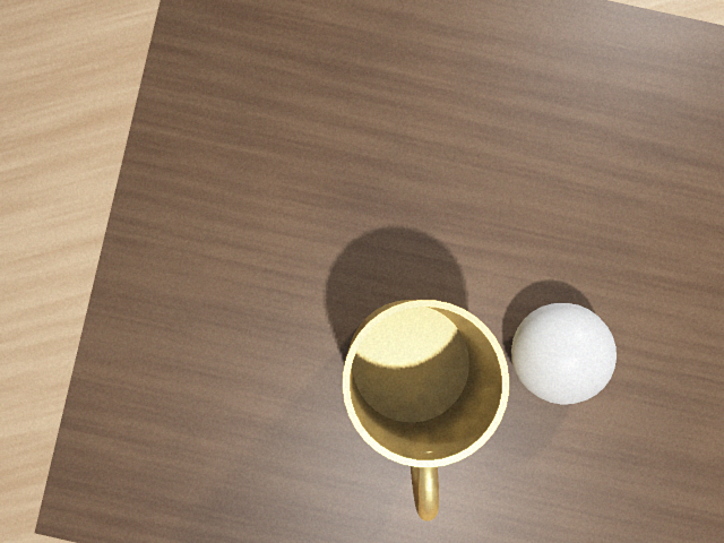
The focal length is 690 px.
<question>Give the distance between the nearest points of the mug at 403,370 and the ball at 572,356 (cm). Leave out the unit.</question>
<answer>1.8</answer>
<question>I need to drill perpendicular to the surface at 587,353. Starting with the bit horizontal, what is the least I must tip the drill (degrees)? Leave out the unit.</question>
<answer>79</answer>
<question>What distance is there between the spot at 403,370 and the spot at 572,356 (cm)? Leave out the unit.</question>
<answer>10.1</answer>
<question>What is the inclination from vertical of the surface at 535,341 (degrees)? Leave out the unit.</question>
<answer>40</answer>
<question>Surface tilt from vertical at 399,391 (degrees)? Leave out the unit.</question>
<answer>90</answer>
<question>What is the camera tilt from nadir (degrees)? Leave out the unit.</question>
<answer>2</answer>
